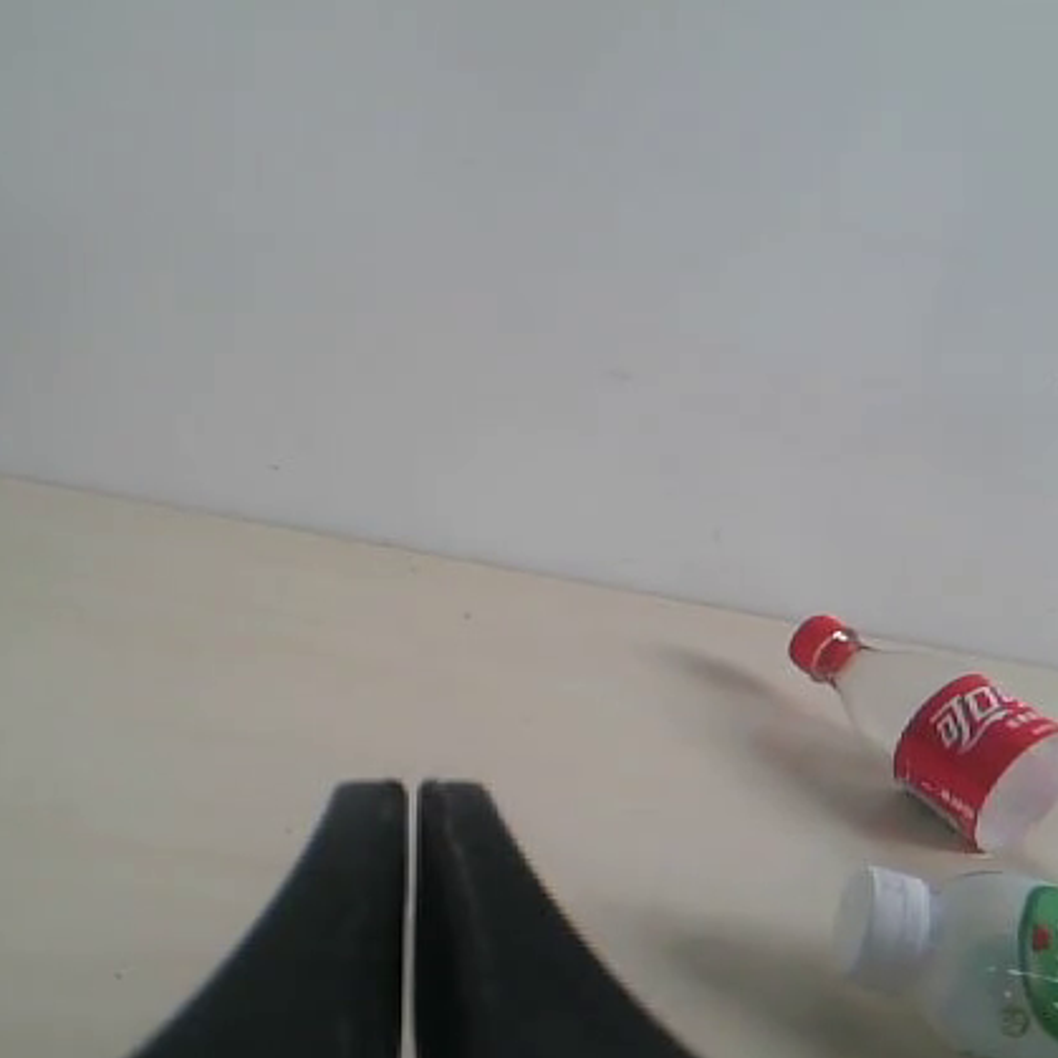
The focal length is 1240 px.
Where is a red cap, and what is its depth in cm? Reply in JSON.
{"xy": [824, 645], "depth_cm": 61.5}
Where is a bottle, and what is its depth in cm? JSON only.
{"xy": [1036, 975], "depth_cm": 37.8}
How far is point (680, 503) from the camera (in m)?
0.697
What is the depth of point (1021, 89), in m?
0.597
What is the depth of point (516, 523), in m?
0.701
